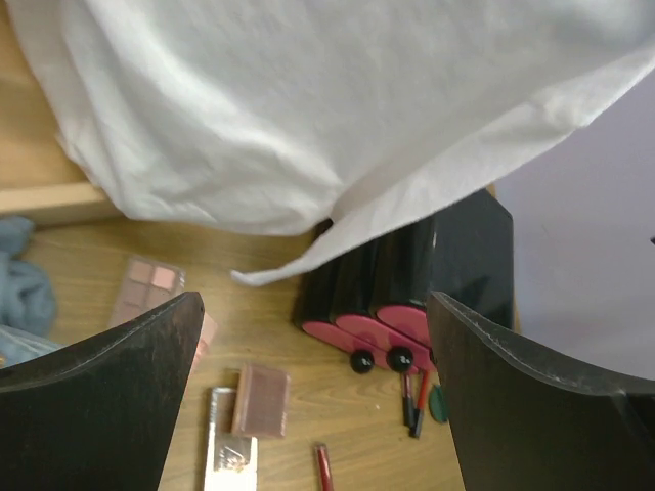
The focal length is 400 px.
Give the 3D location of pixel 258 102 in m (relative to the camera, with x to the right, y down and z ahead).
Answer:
(-0.040, -0.081, 0.220)

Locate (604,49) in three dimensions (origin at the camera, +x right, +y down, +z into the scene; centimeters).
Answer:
(9.2, -6.7, 13.3)

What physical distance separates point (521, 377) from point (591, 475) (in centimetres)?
1.9

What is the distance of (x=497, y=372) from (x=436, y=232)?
1.017ft

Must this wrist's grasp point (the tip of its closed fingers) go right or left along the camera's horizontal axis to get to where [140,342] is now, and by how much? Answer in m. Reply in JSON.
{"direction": "left", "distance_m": 0.042}

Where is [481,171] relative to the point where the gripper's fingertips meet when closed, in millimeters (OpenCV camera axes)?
(70, -52, 19)

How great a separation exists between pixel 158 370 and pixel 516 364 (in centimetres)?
9.2

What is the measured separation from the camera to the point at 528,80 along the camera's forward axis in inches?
6.02

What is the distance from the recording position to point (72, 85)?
0.976 ft

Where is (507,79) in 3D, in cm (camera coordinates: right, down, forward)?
(7.0, -6.8, 15.8)

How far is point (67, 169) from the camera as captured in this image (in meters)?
0.355

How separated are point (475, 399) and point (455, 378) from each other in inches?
0.58

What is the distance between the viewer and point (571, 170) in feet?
2.765

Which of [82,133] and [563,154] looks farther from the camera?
[563,154]

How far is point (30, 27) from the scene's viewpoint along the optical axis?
29.4 centimetres

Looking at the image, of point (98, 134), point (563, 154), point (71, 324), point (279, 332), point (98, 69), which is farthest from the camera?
point (563, 154)

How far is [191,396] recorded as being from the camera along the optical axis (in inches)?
14.94

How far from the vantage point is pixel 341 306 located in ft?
1.345

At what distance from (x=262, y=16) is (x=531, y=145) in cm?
13.0

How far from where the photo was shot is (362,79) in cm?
18.5

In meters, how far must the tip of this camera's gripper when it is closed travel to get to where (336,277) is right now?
0.302

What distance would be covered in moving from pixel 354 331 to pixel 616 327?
0.601 meters

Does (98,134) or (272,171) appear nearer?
(272,171)

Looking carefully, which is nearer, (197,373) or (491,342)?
(491,342)

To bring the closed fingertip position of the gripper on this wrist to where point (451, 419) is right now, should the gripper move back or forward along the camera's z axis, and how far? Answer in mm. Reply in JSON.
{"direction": "back", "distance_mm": 29}

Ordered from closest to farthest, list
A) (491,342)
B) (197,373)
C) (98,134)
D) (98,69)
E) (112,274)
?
(491,342), (98,69), (98,134), (112,274), (197,373)

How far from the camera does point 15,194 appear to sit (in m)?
0.286
